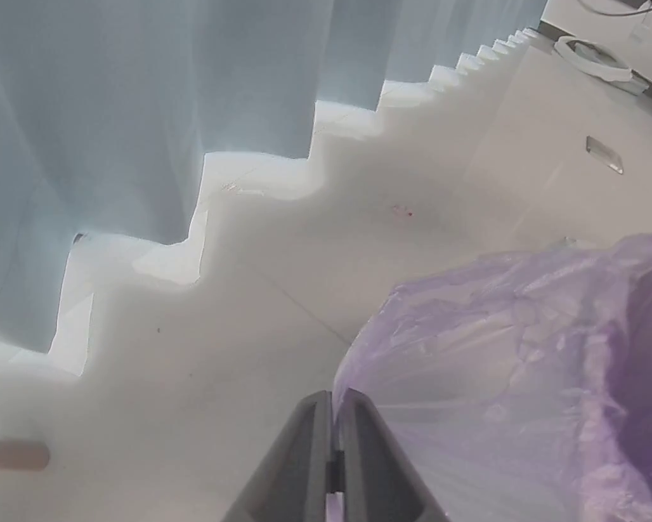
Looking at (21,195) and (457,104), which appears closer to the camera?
(21,195)

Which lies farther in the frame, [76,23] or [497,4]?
[497,4]

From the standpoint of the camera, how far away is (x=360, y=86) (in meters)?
0.554

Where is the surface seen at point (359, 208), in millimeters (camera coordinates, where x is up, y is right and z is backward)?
(76, 49, -476)

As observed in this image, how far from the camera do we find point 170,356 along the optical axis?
33.7 cm

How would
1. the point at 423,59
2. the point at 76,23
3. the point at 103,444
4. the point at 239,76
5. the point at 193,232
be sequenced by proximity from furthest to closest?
1. the point at 423,59
2. the point at 193,232
3. the point at 239,76
4. the point at 103,444
5. the point at 76,23

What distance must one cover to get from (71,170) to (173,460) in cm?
31.8

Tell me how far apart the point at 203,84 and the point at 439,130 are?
1.509 feet

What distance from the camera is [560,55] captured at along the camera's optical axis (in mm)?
1172

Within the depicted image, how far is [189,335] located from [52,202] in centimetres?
20.4

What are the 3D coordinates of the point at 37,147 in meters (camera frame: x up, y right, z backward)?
(0.100, -0.272, -0.236)

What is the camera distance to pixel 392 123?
609 millimetres

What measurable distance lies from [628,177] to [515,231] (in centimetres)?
51.8

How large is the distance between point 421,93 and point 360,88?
0.737 ft

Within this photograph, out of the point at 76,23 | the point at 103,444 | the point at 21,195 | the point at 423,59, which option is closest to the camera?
the point at 76,23

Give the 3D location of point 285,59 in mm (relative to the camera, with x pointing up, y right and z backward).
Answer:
(243, -50, -354)

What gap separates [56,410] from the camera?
28.3 cm

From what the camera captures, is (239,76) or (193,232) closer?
(239,76)

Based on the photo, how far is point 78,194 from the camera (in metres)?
0.318

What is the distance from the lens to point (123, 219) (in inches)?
14.55

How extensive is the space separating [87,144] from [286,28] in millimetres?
252

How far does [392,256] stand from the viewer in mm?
436

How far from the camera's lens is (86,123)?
25.1cm
